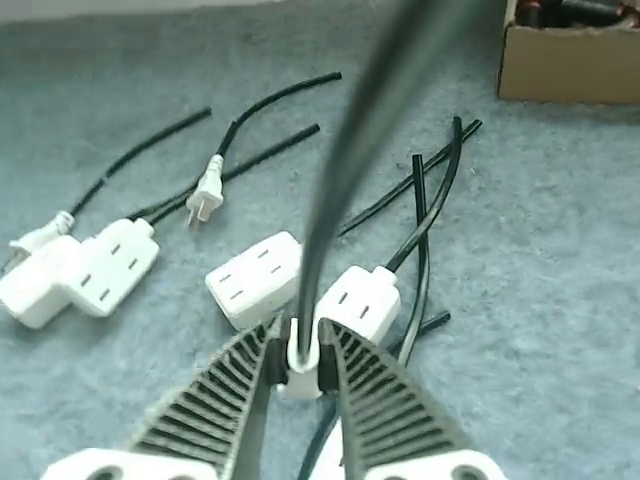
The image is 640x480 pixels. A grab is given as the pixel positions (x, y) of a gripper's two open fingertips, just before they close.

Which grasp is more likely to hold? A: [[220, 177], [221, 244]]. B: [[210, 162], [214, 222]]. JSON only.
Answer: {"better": "B", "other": "finger_hits_object"}

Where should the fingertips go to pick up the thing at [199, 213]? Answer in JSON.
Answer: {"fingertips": [[182, 198], [243, 183]]}

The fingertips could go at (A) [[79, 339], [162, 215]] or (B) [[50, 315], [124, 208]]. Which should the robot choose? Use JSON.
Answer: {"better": "A", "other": "slips"}

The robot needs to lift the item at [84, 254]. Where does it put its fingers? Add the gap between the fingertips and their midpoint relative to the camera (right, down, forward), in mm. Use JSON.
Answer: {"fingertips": [[76, 329], [164, 221]], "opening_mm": 74, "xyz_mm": [-115, 17, 250]}

